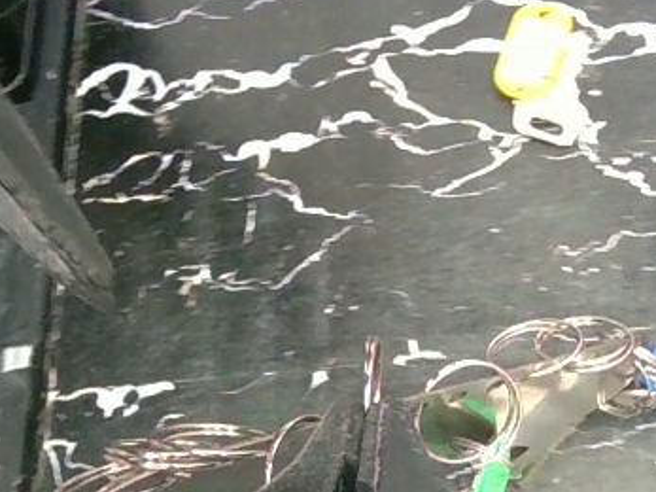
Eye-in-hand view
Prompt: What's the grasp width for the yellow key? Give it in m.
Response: Approx. 0.026 m

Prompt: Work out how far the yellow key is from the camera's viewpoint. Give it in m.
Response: Approx. 0.320 m

